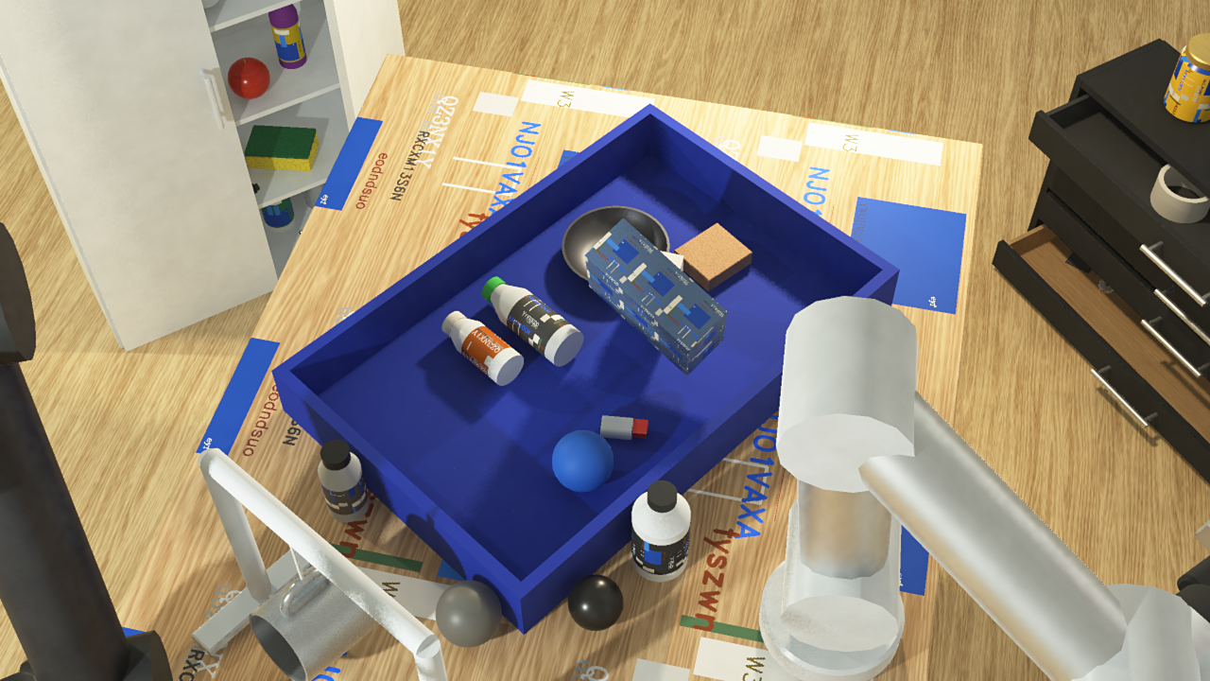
What's the camera depth reading for the bottle at (342, 481), in m? -> about 1.55 m
Camera-to-point (1084, 665) range, in m? -> about 1.16 m
Can you tell me whether point (1032, 675) or the box at (714, 256) is closer to the camera? -> the box at (714, 256)
